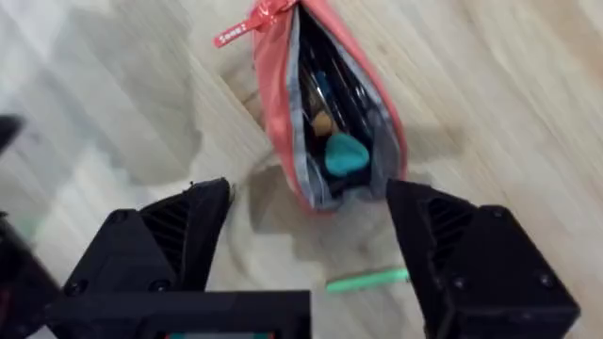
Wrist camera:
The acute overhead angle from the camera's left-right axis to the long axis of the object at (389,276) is 13 deg.
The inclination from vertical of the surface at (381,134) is 6 deg.
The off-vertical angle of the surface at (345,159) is 76 deg.
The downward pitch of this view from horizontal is 83 deg.
